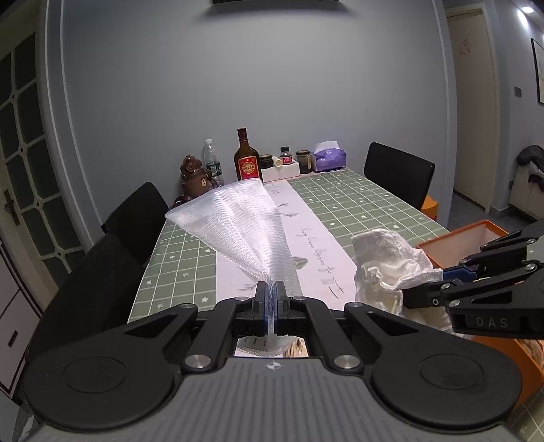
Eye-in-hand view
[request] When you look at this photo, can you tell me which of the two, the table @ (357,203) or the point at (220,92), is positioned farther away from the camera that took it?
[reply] the point at (220,92)
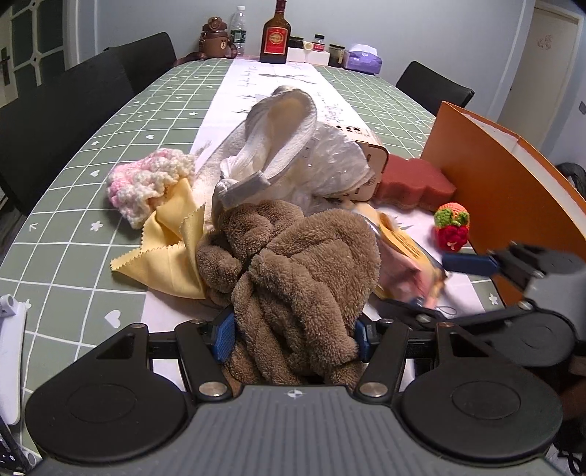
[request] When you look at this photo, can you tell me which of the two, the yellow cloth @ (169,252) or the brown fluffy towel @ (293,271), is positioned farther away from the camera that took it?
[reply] the yellow cloth
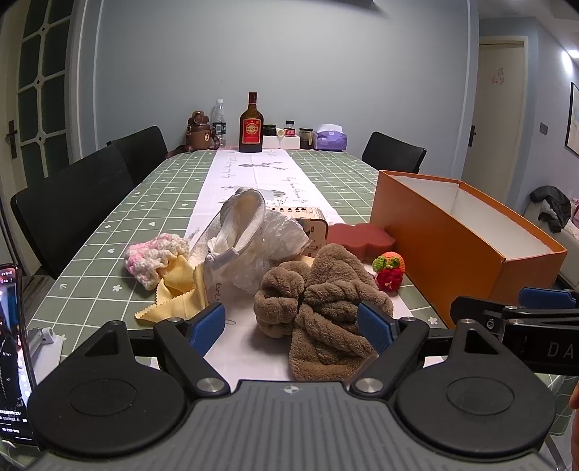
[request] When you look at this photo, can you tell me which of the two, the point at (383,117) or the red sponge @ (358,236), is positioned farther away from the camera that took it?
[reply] the point at (383,117)
